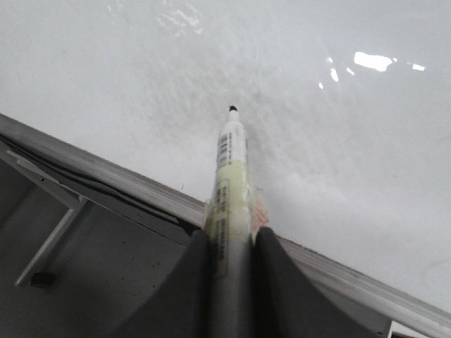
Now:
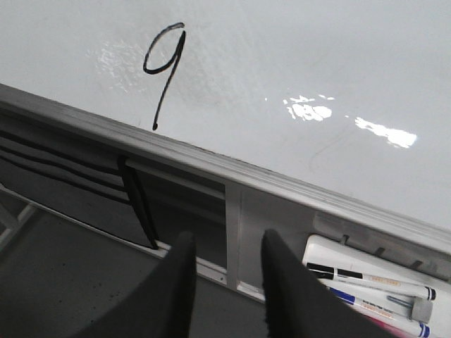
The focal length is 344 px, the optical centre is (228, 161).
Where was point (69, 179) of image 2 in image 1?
[116, 197]
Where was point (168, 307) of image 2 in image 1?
on the gripper
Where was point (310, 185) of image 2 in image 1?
[420, 302]
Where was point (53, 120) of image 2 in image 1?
[84, 173]
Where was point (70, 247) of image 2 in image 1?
[128, 227]
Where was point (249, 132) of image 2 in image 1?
[329, 219]
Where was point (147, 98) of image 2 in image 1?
[191, 159]
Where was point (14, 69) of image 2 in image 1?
[36, 110]
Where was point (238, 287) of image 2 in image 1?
hidden
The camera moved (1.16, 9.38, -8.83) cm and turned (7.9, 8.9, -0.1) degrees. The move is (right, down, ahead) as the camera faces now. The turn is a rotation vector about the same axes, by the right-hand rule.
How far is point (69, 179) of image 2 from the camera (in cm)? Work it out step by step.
Match in image 1: (116, 197)
Lens distortion: small
With the camera's turn undone = (116, 197) rotated by (-7.9, -8.9, 0.1) degrees = (49, 250)
Shift in y = 250 − 179 = 71 px
Pixels from centre = 250 − 161 = 89 px
Depth = (focal length × move down − pixels from centre × move ahead) / shift = (344 × 9.38 − 89 × (-8.83)) / 71 = (3226.72 − (-785.87)) / 71 = 4012.59 / 71 = 56.5 cm
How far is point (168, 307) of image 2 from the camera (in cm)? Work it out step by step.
Match in image 1: it moves with the camera, so can't triangulate
Depth by eye ≈ 7.3 cm
